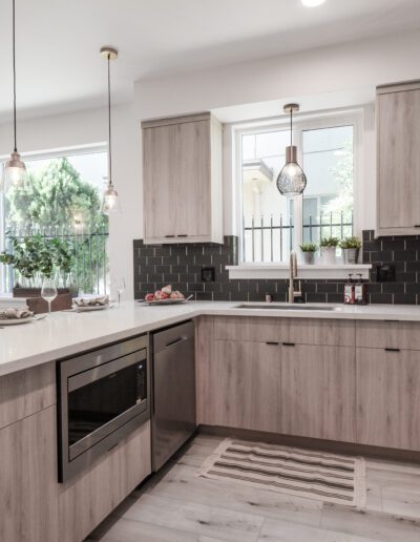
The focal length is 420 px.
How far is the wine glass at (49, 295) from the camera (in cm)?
226.0
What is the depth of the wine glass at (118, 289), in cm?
302.1
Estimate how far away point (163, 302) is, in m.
3.129
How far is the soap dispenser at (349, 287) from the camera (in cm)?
307.2
